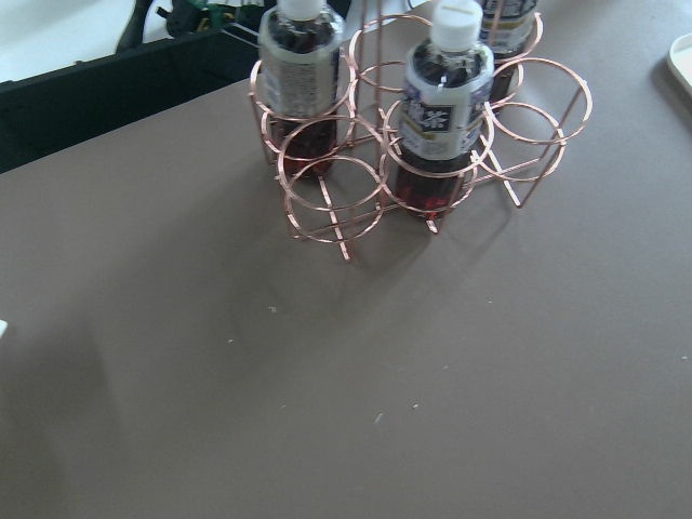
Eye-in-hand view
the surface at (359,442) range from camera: 41.9 cm
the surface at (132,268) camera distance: 47.9 cm
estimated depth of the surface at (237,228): 49.5 cm
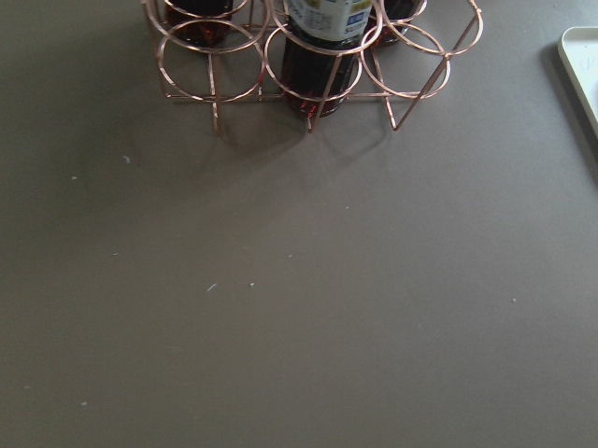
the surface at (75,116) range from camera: 40.1 cm
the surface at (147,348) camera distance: 35.4 cm
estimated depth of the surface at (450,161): 40.1 cm
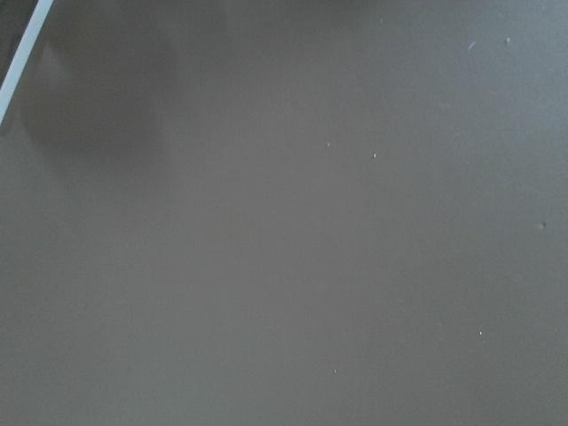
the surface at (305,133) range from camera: 32.8 cm
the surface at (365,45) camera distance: 32.7 cm
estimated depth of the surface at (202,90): 33.3 cm
